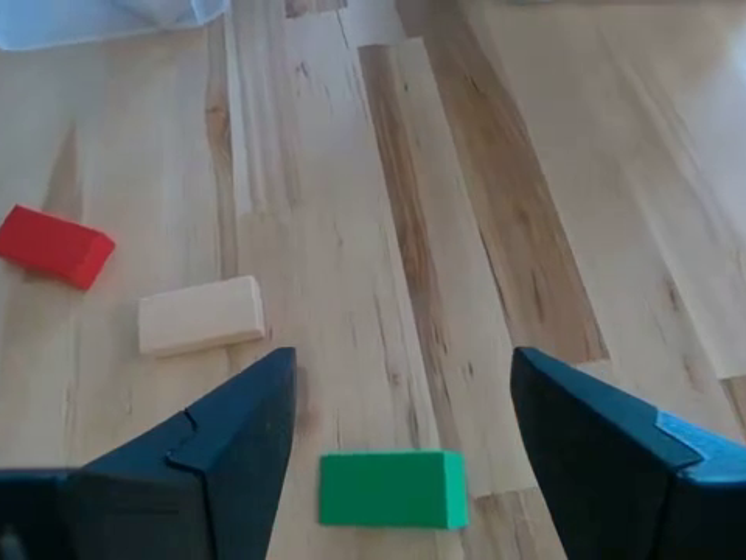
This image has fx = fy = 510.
The correct sideways move for the gripper to line up with the plain wood block at pixel [205, 316] is to the left.
The side of the image the plain wood block at pixel [205, 316] must move toward to reach the red block at pixel [47, 243] is the left.
For the green block at pixel [389, 489] versus the plain wood block at pixel [205, 316] in the camera frame, the vertical direction is down.
The plain wood block at pixel [205, 316] lies, in relation to the green block at pixel [389, 489], on the left side of it in the image.
In image terms, the vertical direction the red block at pixel [47, 243] must move to reach the green block at pixel [389, 489] is down.
